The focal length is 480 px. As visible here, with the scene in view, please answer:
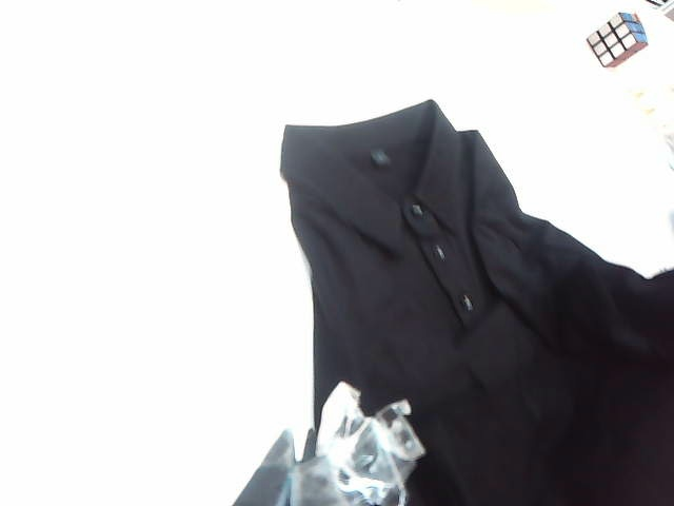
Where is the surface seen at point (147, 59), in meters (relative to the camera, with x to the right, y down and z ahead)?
(-0.138, -0.136, 0.336)

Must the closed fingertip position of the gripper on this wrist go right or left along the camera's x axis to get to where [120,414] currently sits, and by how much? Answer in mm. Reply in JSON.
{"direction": "left", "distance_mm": 107}

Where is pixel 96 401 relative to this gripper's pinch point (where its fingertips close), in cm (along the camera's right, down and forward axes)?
(-11.8, 3.7, 15.0)

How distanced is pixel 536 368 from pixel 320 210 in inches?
9.16

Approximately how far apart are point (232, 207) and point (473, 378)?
0.226m

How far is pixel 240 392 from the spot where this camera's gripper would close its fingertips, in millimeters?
202

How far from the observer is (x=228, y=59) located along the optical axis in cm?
37.6

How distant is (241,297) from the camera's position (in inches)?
12.08

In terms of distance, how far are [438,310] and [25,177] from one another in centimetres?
29.4

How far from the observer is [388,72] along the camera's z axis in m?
0.481

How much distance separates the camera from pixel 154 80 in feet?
1.094

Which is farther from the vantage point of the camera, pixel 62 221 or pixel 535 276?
pixel 535 276

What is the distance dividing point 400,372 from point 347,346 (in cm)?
4.6

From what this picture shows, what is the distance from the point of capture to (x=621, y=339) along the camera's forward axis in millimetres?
386

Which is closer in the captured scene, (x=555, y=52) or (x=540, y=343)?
(x=540, y=343)

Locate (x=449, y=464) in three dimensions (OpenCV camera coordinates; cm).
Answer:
(7.0, 14.3, 32.8)

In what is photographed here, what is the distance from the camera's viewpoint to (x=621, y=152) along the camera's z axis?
0.713 meters

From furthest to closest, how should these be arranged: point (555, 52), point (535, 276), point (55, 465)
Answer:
point (555, 52)
point (535, 276)
point (55, 465)

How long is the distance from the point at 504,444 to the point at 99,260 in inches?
12.16

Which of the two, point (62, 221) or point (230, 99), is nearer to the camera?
point (62, 221)

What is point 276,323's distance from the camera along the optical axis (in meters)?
0.313

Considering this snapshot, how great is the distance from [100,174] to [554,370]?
385mm

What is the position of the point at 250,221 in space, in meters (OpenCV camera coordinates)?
(-0.066, -0.022, 0.331)

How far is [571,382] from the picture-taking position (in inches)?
16.21

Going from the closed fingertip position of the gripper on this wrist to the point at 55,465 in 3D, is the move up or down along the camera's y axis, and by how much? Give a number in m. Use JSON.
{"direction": "down", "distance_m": 0.062}

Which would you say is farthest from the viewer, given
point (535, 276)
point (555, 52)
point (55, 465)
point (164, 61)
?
point (555, 52)

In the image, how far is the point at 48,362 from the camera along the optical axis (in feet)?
0.788
